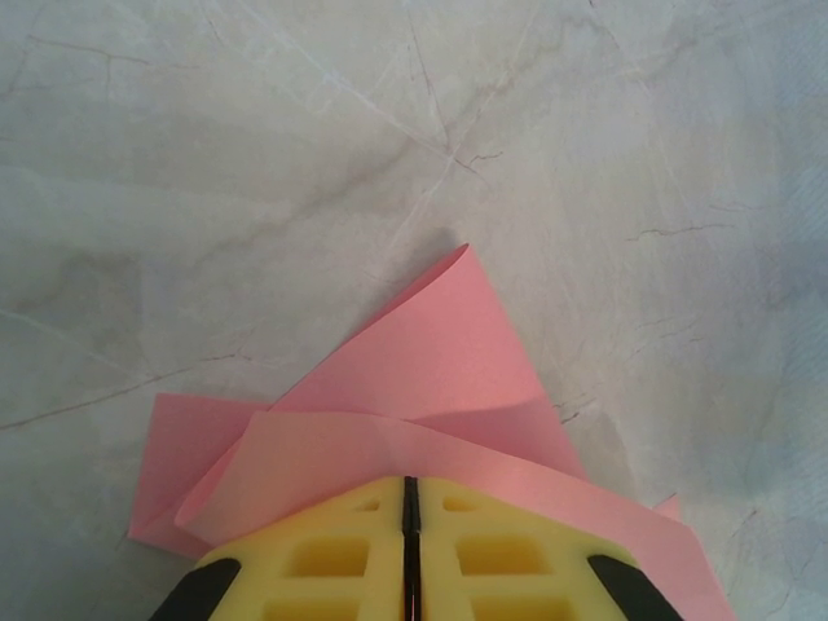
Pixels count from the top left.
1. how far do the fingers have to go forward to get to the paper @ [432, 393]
Projected onto the approach axis, the distance from the fingertips to the paper @ [432, 393] comes to 14 mm.
